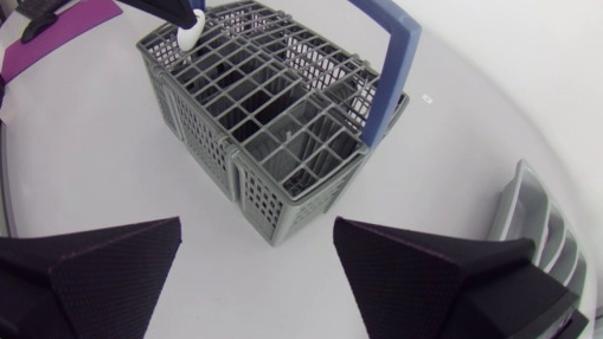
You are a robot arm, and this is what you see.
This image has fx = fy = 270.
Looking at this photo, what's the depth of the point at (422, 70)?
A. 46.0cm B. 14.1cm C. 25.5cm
A. 46.0cm

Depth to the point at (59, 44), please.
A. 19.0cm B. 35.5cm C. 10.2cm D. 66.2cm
B. 35.5cm

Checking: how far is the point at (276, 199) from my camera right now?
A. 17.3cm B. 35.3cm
A. 17.3cm

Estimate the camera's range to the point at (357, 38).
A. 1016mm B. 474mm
B. 474mm

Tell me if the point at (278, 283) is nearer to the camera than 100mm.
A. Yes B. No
B. No

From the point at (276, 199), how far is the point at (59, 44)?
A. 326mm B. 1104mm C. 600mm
C. 600mm

